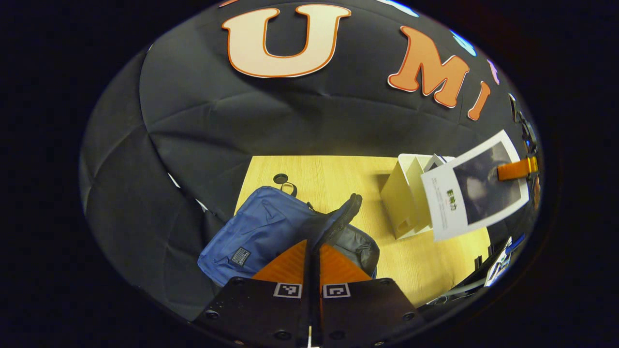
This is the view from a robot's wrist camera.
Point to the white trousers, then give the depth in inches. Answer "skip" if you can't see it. skip
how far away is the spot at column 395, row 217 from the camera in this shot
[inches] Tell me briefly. Estimated at 17.4 inches.
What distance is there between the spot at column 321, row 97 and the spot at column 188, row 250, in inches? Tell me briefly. Just about 33.0 inches.
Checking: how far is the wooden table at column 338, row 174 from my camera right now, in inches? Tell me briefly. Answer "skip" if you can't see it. It's about 24.0 inches away.
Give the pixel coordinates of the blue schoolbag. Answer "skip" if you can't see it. column 261, row 229
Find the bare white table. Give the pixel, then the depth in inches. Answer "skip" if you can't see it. skip
